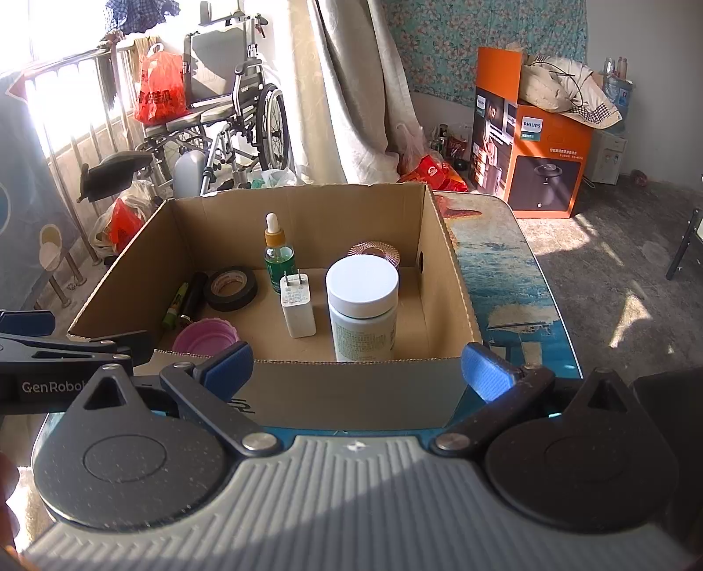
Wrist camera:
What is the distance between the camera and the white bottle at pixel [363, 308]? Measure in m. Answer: That's 0.217m.
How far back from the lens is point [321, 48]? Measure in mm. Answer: I'd estimate 1012mm.
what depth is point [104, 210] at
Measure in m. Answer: Depth: 1.343m.
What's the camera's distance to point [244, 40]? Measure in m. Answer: Depth: 1.347m.
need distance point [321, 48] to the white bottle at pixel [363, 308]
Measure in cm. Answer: Close to 116.1cm.
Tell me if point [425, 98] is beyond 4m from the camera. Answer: No.
